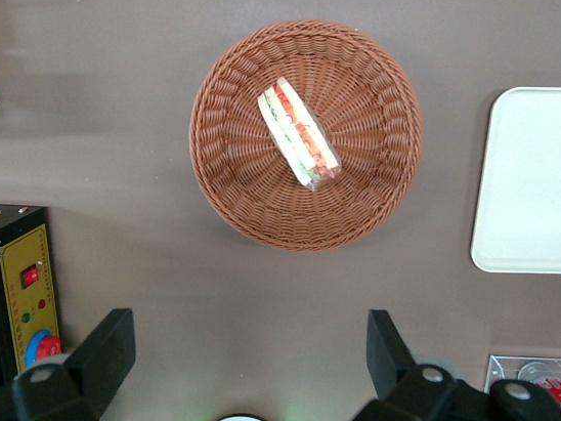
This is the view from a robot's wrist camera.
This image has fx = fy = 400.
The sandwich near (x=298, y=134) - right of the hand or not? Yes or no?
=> Yes.
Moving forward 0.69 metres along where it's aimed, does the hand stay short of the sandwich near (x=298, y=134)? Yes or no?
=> No.
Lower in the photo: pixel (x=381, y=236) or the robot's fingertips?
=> The robot's fingertips.
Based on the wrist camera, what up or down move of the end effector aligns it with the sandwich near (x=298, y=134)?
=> Up: 0.064 metres.
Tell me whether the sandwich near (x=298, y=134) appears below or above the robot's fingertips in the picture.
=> Above.
